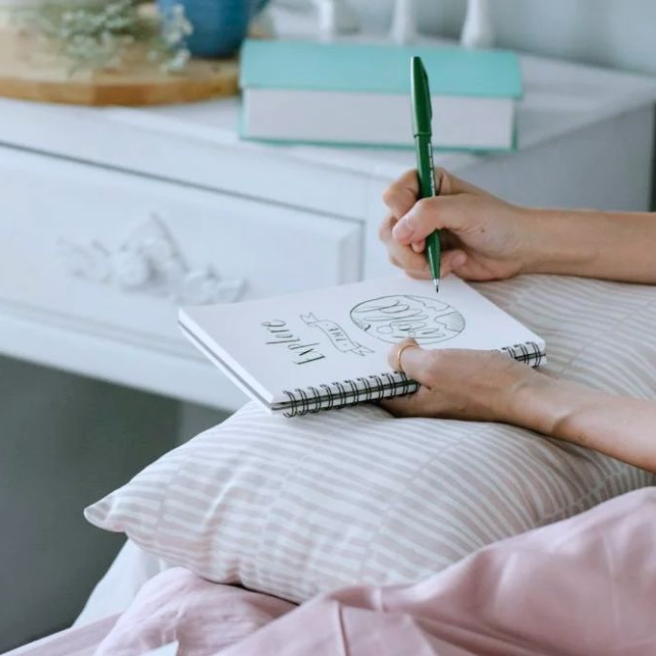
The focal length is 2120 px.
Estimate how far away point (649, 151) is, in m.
1.941
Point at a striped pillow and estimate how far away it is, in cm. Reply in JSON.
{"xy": [407, 468], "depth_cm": 114.4}
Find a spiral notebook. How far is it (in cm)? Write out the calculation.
Position in the image: (347, 340)
Opposite edges: (200, 349), (532, 331)
Size in the image = √((532 - 200)² + (349 - 331)²) = 332 px
Real size ≈ 20.1 cm
Distance = focal length × real size / size in the image = 2120 × 20.1 / 332 = 128.3 cm
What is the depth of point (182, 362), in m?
1.780
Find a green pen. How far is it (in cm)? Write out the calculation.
Position in the image: (425, 154)
Opposite edges: (418, 57), (437, 292)
Size in the image = √((437 - 418)² + (292 - 57)²) = 236 px
Real size ≈ 15.4 cm
Distance = focal length × real size / size in the image = 2120 × 15.4 / 236 = 138.3 cm
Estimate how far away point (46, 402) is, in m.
2.114
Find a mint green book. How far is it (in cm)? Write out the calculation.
Position in the image: (377, 94)
Opposite edges: (241, 88), (519, 97)
Size in the image = √((519 - 241)² + (97 - 88)²) = 278 px
Real size ≈ 21.8 cm
Distance = focal length × real size / size in the image = 2120 × 21.8 / 278 = 166.2 cm
